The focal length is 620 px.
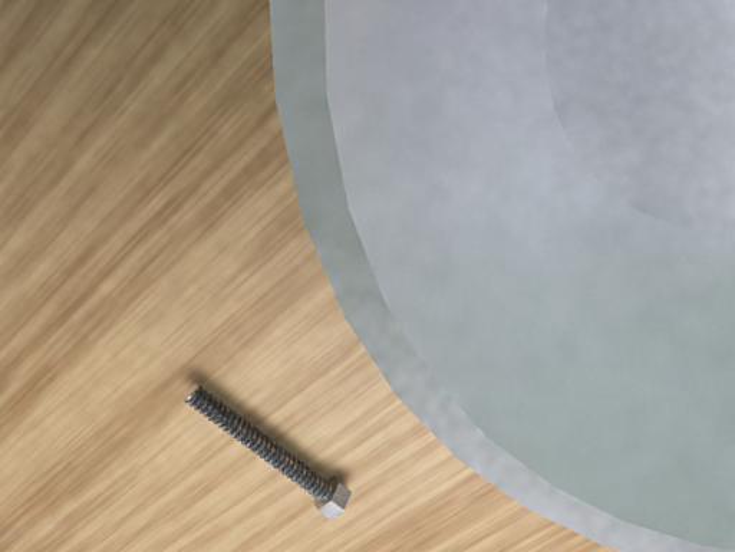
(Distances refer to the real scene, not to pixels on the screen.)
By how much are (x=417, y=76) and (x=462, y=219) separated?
0.042 feet

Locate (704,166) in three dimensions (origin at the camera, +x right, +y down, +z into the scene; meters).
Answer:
(0.034, -0.011, 0.063)

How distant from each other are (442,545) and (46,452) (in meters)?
0.06

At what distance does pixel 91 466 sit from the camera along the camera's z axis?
9.0 cm

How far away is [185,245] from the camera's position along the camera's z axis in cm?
7.4

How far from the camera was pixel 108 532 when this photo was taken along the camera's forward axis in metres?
0.10

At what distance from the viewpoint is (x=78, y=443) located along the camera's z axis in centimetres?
8.8

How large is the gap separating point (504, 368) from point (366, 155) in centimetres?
2.2

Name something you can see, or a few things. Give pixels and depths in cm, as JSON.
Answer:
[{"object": "bolt", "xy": [273, 452], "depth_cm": 8.3}]

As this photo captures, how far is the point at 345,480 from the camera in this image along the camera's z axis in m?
0.09

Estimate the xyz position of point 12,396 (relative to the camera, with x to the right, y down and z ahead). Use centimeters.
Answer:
(-4.9, 1.6, 8.5)

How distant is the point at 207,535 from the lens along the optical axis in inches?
3.75

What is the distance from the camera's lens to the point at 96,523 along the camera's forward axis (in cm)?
9.5

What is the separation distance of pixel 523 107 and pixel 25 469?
85 mm

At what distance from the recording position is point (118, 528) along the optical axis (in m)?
0.10
